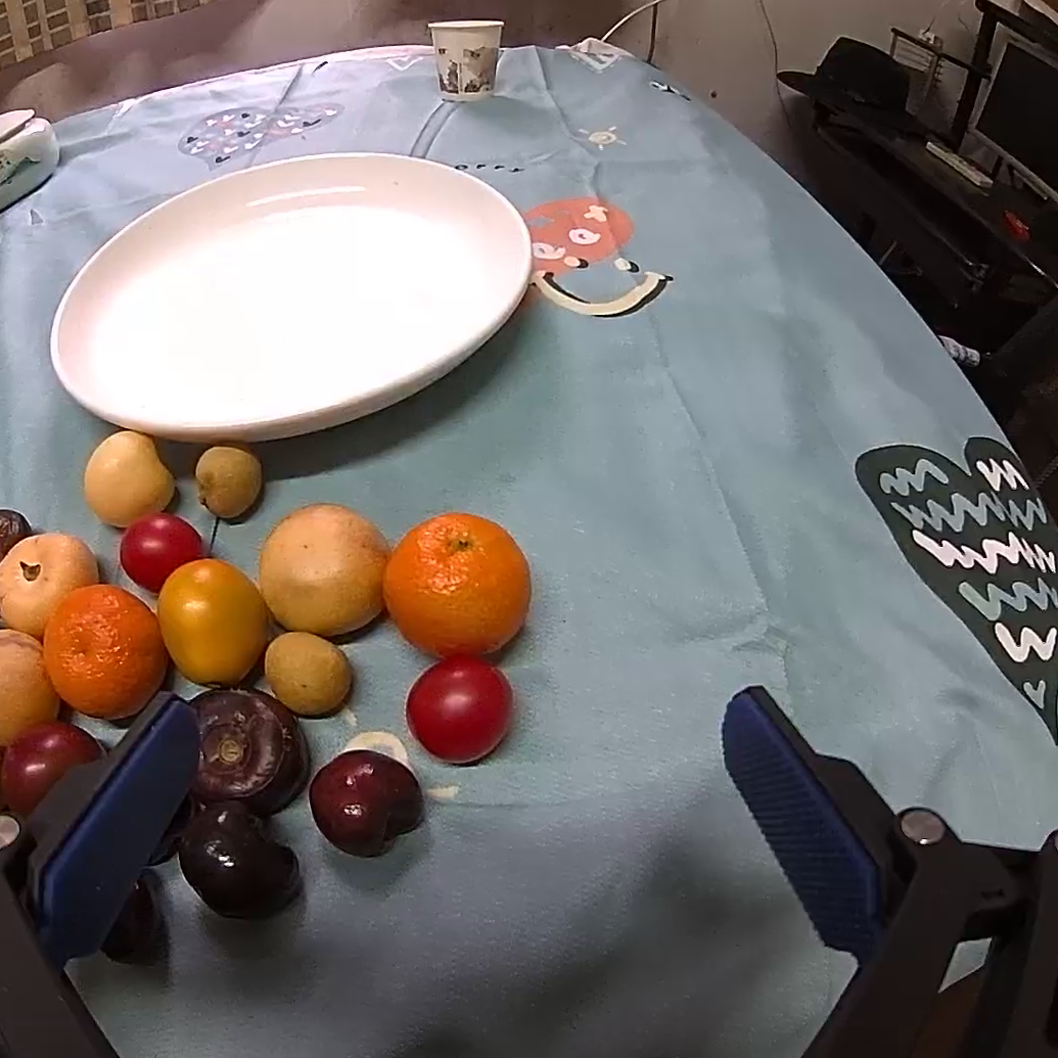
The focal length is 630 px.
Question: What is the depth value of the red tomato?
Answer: 174 mm.

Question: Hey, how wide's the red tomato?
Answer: 31 mm.

